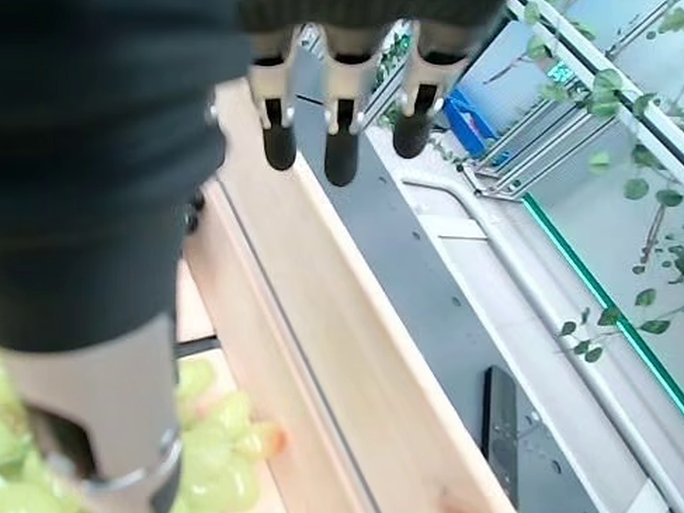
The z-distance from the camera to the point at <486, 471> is 6 in.
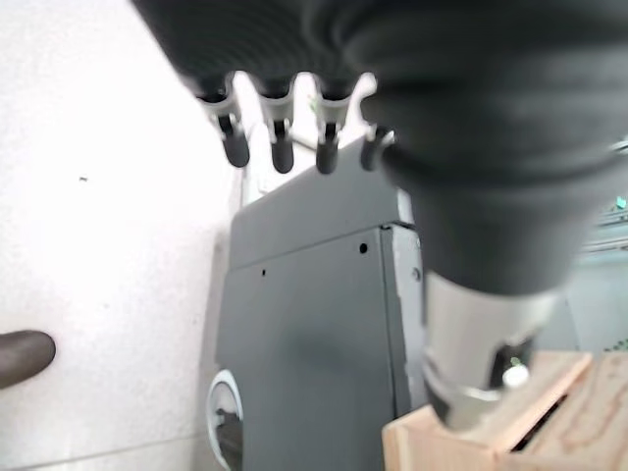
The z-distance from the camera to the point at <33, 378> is 17 in.
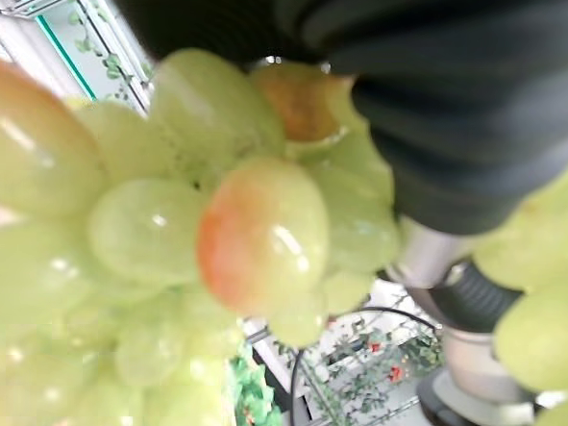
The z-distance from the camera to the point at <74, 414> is 3 in.
